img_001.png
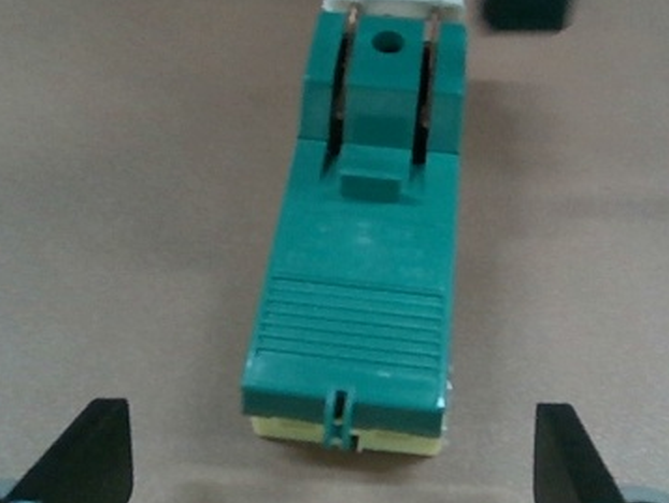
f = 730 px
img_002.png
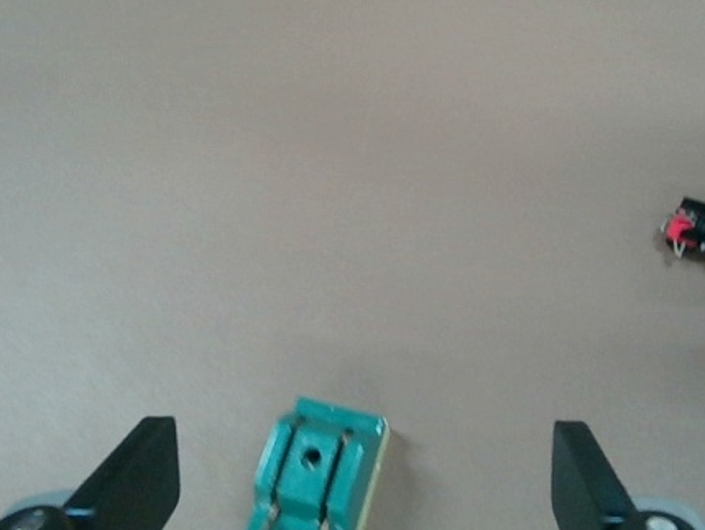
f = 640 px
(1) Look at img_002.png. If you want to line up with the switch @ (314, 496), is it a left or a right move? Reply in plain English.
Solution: Left, I think.
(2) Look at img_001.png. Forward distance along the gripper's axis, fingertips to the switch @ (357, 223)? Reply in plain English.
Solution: The switch @ (357, 223): 1.4 centimetres.
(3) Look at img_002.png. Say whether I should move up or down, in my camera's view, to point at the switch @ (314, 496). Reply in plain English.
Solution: Down, in its own frame.
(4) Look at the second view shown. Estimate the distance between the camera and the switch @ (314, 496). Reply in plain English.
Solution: 25.7 centimetres from the camera.
